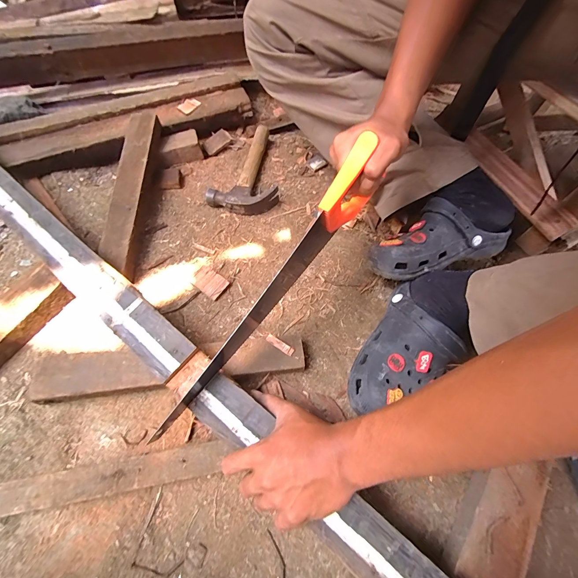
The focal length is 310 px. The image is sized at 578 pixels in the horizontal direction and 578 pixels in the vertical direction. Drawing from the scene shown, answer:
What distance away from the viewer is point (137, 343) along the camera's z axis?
375 mm

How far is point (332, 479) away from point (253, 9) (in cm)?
56.9

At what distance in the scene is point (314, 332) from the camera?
18.03 inches

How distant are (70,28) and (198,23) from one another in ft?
0.83

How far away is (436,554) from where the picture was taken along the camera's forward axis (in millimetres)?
336

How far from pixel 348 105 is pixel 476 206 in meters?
0.25

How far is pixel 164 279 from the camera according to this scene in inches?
19.51

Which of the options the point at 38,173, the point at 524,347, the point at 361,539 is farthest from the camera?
the point at 38,173

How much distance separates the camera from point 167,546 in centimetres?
34.1

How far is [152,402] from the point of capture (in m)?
0.41

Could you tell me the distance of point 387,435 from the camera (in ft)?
0.80

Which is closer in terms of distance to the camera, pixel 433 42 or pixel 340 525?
pixel 340 525

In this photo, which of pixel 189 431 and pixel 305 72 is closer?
pixel 189 431

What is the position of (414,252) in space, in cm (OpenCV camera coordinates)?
(17.9, -5.2, 43.4)

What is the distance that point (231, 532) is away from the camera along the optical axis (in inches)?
13.69

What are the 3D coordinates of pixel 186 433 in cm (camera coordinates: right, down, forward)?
(-13.0, 18.3, 38.7)

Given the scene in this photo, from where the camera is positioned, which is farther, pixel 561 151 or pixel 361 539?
pixel 561 151

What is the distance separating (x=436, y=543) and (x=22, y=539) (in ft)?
1.52

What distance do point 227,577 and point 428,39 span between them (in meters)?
0.62

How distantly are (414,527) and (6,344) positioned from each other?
1.884ft

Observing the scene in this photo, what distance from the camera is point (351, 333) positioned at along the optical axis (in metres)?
0.46

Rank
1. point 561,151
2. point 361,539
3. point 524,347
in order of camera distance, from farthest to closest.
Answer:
point 561,151
point 361,539
point 524,347

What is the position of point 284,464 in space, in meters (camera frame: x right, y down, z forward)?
(-0.004, 0.166, 0.287)
